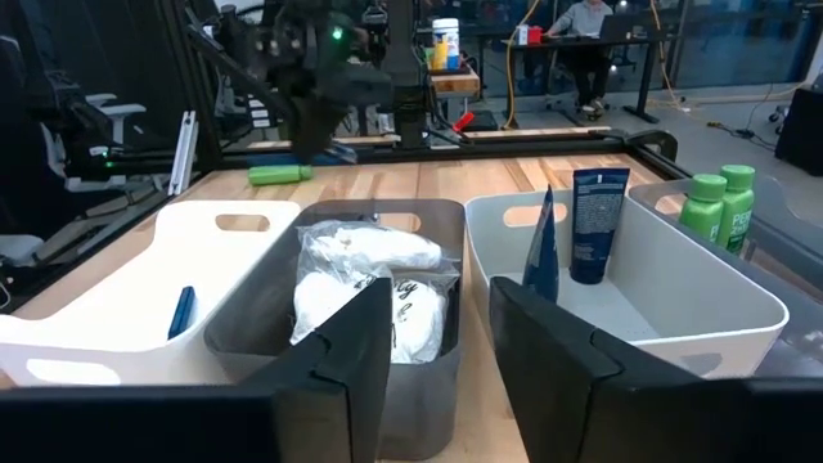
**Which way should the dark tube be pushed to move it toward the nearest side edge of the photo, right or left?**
Right.

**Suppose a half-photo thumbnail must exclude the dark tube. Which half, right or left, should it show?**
Left.

